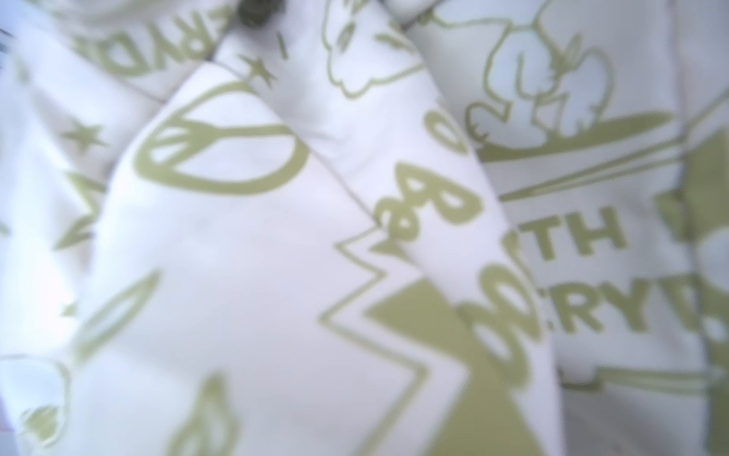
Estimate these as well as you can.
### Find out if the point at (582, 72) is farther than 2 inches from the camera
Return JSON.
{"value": true}

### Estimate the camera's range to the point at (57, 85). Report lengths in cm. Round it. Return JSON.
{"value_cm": 6}

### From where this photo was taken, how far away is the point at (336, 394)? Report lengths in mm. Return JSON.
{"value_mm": 63}

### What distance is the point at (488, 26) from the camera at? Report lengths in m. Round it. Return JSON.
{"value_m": 0.07}

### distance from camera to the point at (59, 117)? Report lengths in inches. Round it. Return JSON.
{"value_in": 3}

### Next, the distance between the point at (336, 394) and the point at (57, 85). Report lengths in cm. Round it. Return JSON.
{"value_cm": 10}

